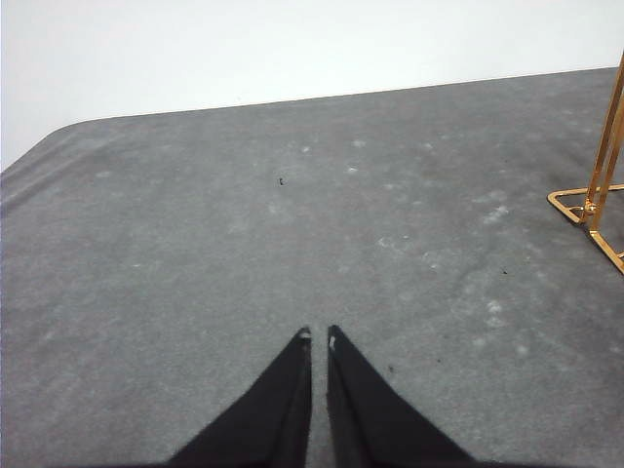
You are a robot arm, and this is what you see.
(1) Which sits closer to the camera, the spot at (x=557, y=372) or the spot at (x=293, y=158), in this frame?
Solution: spot at (x=557, y=372)
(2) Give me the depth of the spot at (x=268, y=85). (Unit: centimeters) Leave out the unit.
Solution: 68.4
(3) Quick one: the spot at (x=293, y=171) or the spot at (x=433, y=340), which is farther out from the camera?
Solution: spot at (x=293, y=171)
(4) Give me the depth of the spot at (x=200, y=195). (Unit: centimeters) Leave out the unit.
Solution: 45.2
